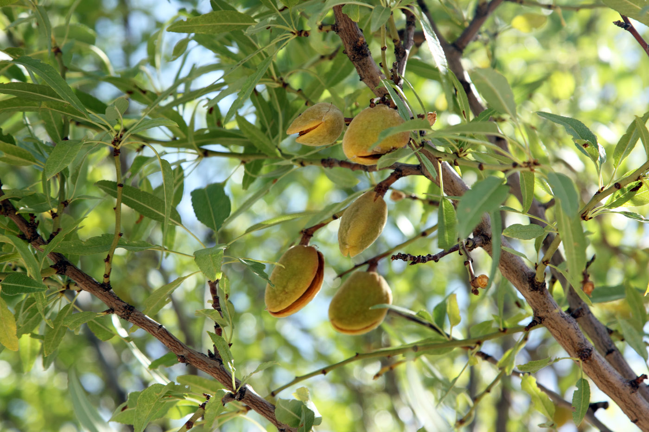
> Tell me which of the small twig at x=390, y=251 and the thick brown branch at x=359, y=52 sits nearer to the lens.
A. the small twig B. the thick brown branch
B. the thick brown branch
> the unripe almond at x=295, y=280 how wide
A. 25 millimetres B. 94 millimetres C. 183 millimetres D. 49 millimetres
A. 25 millimetres
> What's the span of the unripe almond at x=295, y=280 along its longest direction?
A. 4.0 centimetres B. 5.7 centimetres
A. 4.0 centimetres
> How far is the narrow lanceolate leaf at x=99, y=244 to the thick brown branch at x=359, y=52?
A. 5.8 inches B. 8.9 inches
A. 5.8 inches
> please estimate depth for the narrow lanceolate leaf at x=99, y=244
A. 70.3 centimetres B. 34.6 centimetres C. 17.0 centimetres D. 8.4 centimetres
B. 34.6 centimetres
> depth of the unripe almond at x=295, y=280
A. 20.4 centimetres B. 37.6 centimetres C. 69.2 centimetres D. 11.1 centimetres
B. 37.6 centimetres
